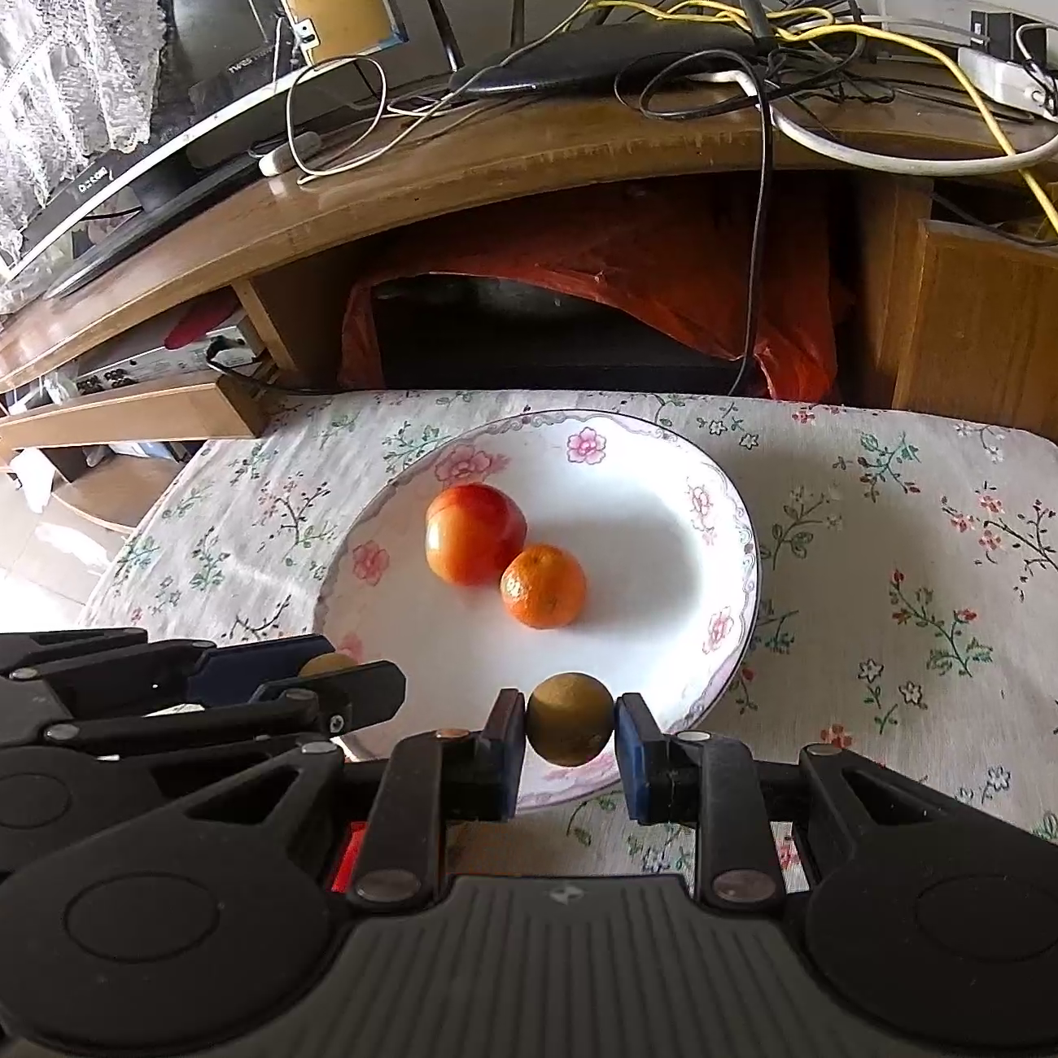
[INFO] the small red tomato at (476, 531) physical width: 4 cm
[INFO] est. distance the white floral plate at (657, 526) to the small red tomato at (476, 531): 8 cm
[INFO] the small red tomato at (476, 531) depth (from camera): 24 cm
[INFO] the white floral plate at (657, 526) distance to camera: 26 cm
